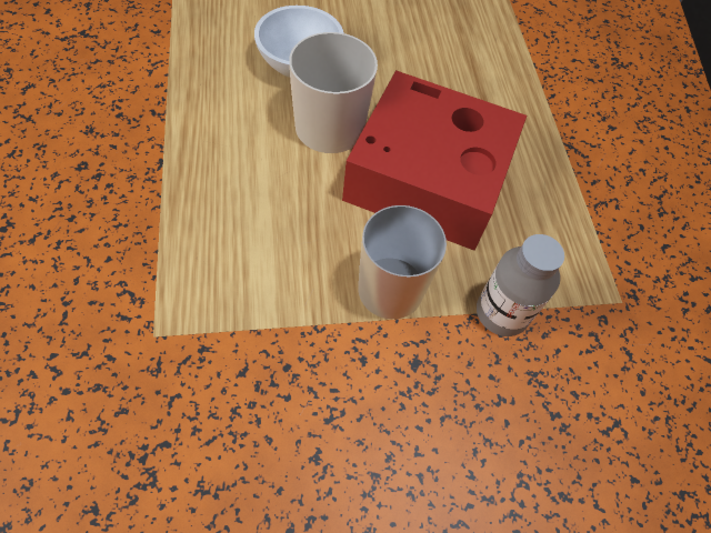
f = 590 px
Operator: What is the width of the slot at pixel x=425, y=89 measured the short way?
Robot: 0.4 inches.
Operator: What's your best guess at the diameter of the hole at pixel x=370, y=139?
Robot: 0.4 inches.
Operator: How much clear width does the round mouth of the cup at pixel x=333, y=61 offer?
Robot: 2.9 inches.
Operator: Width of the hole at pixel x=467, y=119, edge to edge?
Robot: 1.1 inches.
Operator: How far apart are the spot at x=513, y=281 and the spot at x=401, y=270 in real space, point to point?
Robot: 4.2 inches.
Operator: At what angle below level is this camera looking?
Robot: 60 deg.
